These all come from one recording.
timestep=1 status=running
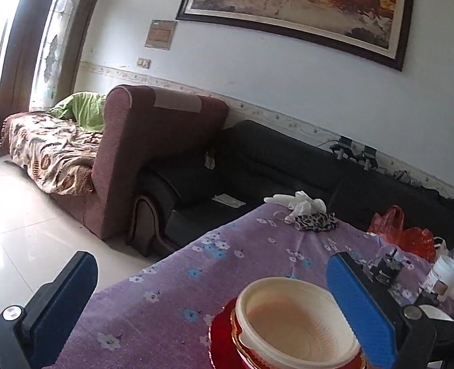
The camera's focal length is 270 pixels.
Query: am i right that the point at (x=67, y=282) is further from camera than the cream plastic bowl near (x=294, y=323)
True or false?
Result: False
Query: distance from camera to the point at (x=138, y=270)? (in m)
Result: 1.42
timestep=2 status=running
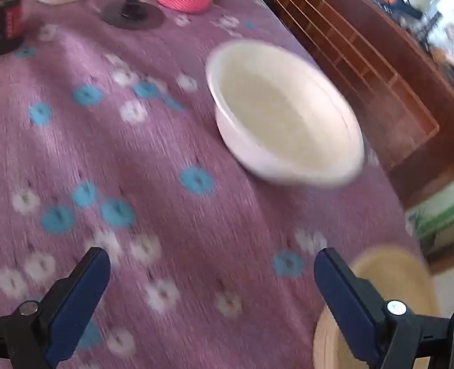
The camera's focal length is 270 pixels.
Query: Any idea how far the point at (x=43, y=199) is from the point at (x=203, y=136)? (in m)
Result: 0.13
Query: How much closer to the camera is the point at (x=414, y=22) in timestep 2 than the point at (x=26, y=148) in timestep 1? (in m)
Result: 1.05
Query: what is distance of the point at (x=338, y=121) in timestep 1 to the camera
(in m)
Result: 1.75
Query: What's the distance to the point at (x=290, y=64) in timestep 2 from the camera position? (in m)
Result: 0.25
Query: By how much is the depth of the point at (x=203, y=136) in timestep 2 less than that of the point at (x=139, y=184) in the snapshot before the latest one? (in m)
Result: 1.29
